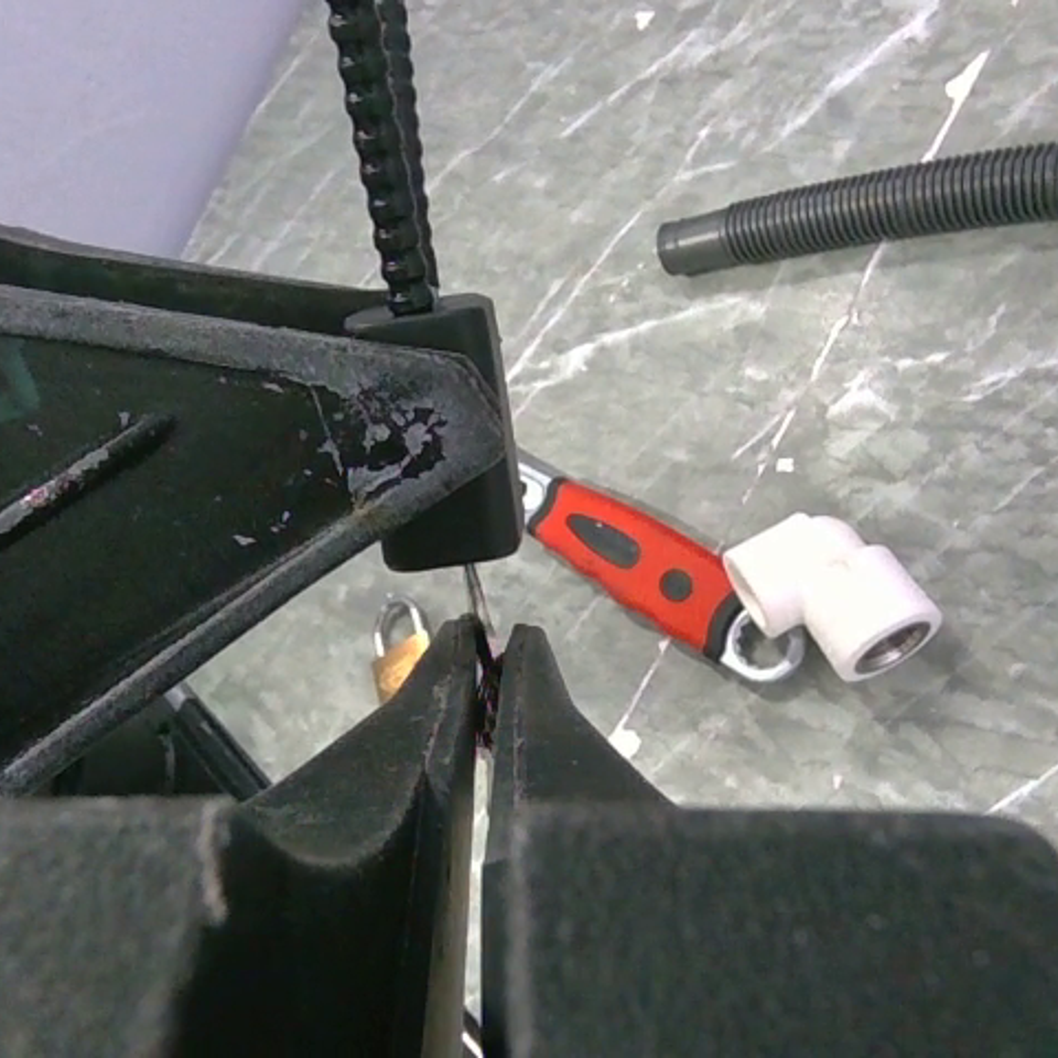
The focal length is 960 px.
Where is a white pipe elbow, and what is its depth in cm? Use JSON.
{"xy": [821, 583], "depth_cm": 31.1}
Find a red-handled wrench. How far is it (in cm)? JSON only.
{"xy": [640, 560], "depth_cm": 37.8}
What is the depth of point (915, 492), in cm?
33.6
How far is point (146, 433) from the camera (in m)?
0.102
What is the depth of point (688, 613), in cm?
36.1
